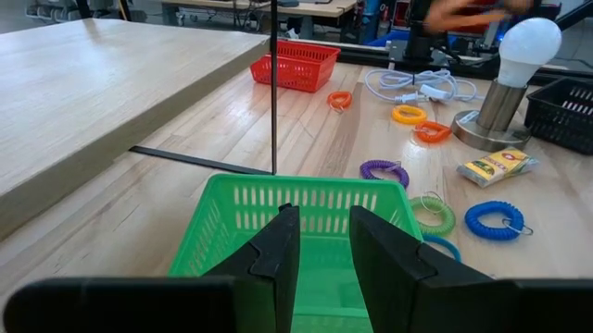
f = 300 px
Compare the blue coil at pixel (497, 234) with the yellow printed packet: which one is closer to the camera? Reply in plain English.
The blue coil is closer to the camera.
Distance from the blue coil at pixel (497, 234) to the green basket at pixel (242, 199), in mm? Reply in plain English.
Roughly 229 millimeters.
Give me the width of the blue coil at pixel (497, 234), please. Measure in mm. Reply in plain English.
I'd put it at 55 millimeters.
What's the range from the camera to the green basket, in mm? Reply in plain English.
250 millimeters.
